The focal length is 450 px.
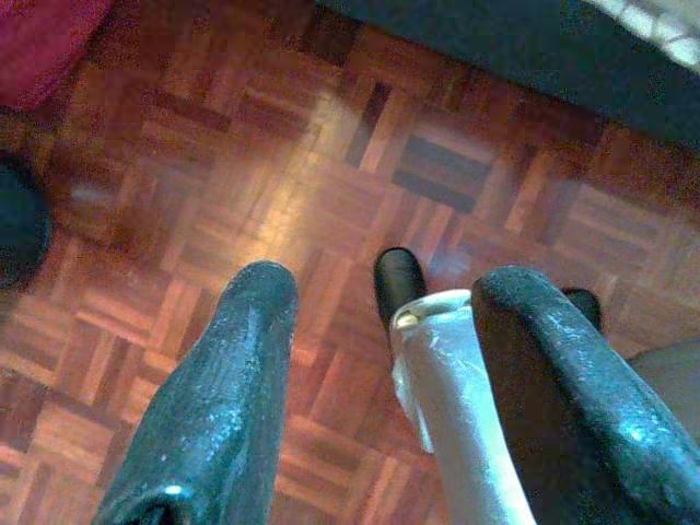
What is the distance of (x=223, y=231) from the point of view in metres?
0.684

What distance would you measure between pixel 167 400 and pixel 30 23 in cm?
72.8

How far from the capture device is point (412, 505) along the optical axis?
696 mm

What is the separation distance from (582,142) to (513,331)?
0.666 meters

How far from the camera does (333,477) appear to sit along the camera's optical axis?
701 millimetres

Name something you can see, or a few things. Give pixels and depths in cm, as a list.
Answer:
- parquet floor (273,165): 67.2 cm

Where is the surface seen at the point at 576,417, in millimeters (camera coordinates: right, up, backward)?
(31, -22, -61)

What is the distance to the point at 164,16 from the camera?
0.667m

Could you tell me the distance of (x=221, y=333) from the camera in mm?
68

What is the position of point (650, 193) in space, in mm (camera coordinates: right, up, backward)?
(433, 99, -643)

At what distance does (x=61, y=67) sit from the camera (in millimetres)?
649

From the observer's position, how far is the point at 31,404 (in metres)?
0.725

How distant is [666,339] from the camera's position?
2.162ft

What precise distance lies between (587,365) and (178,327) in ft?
2.335

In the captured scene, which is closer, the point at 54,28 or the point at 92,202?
the point at 54,28

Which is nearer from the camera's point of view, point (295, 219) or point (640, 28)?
point (640, 28)
